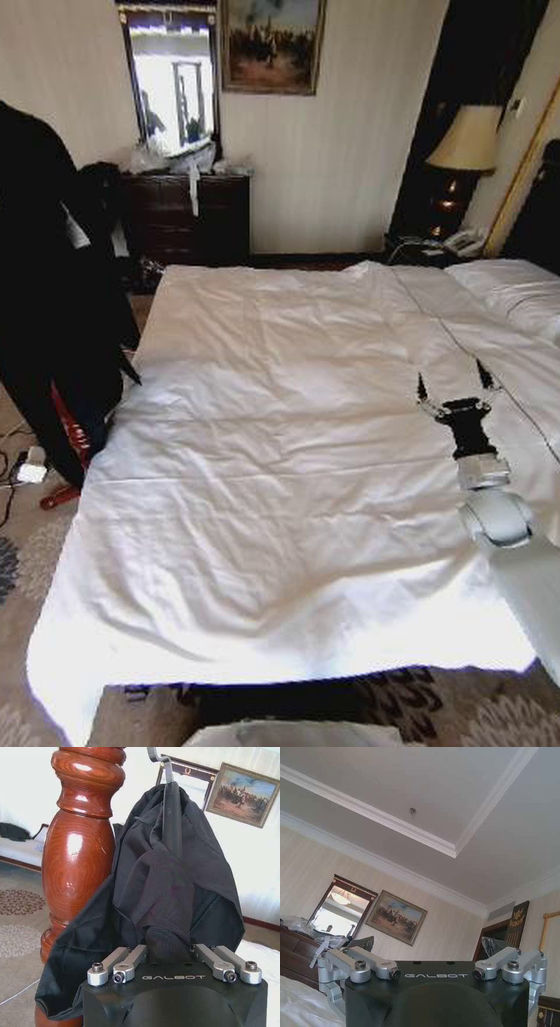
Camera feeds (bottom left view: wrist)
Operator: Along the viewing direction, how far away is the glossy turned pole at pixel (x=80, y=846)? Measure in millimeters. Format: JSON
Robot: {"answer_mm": 249}
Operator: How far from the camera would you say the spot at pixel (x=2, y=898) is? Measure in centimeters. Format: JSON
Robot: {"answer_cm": 247.0}
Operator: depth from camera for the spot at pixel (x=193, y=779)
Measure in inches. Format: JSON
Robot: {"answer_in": 116.5}
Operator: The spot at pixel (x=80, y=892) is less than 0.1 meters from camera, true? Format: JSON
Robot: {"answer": false}
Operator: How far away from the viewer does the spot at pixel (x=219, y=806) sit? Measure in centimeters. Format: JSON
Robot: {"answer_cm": 305.1}
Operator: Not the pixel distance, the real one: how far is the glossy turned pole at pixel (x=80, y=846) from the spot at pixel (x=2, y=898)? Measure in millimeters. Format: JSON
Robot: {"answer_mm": 2615}
